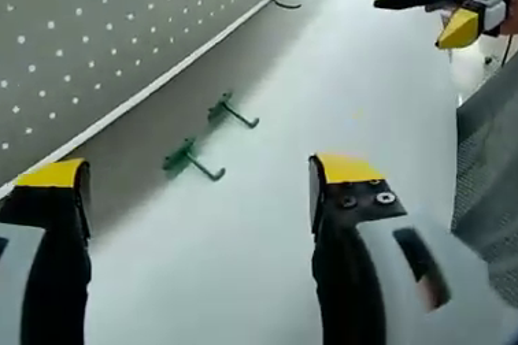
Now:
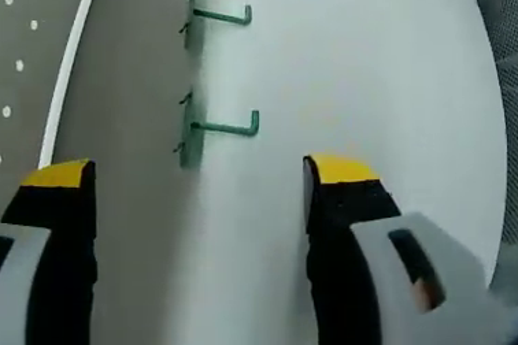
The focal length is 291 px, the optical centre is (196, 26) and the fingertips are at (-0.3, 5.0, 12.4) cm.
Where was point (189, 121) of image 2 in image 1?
[184, 151]
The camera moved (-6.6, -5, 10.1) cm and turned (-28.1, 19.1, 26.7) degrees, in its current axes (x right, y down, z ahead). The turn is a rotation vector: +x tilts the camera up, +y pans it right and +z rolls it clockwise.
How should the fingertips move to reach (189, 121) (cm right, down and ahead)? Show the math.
Match in image 1: (184, 151)
Lens distortion: too large to triangulate
Estimated depth ~ 16.1 cm
Right of the camera ~ -0.4 cm
Down from the camera ~ 5.5 cm
From the fingertips = (right, down, depth) - fingertips = (-0.4, 5.5, 16.1) - (-0.3, 5.0, 12.4) = (-0.1, 0.5, 3.7) cm
If I closed now, would that point be between the fingertips? no
